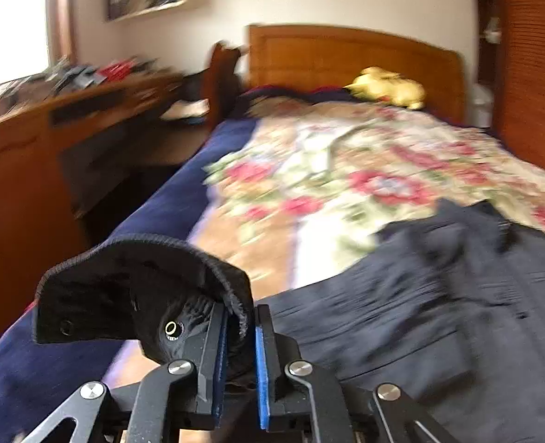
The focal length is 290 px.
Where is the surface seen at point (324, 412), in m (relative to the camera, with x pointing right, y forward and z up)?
(0.014, 0.059, -0.047)

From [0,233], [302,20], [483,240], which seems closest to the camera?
[483,240]

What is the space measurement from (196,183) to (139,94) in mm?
949

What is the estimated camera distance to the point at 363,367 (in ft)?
0.711

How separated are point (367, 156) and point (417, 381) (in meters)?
0.678

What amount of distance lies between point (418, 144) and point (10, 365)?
1.234 m

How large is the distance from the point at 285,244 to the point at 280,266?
0.051 metres

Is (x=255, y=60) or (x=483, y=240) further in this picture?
(x=255, y=60)

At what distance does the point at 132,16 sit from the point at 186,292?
1.899m

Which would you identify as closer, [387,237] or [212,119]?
[387,237]

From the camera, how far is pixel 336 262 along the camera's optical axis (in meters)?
0.367

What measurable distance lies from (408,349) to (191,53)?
1.931m

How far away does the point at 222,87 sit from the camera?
106.3cm

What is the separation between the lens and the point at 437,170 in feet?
2.415

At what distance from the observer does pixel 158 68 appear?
163.4 cm

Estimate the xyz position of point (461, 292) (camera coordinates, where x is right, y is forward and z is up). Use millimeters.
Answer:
(236, 287, -80)

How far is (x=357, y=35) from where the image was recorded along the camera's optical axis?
4.565 ft

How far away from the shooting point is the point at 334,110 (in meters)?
1.288

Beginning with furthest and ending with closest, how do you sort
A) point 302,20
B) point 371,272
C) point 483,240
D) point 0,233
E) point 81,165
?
point 302,20
point 81,165
point 0,233
point 483,240
point 371,272

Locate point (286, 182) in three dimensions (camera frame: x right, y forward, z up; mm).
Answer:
(30, 595, 83)

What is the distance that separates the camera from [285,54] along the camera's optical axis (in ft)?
4.887

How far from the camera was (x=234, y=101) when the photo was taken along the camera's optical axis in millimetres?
1308

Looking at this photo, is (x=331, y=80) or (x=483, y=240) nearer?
(x=483, y=240)
